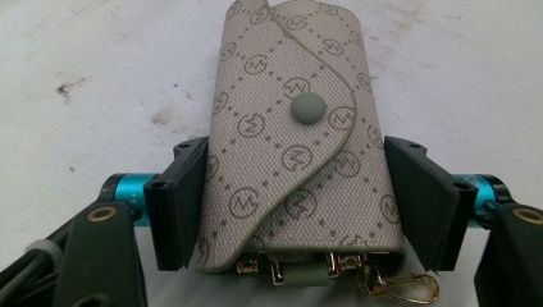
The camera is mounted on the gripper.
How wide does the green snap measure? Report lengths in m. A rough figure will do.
0.01 m
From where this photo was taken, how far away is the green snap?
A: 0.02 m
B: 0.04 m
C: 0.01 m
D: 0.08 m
D
